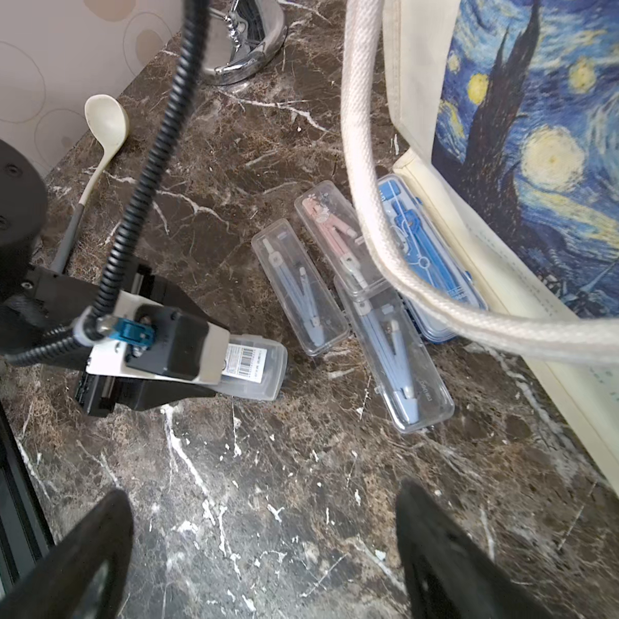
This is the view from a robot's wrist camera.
Taking the barcode label seen at 244,357 as reference, does the blue-lidded case seen at 433,263 lie to the right or left of it in the picture? -> right
Determine whether a 100 mm forward translation of the gripper leaves the fingertips short of the point level with the blue-lidded case seen at 433,263. -> Yes.
To get to the barcode label seen at 244,357, does the blue-lidded case seen at 433,263 need to travel up or down in the frame? -> down
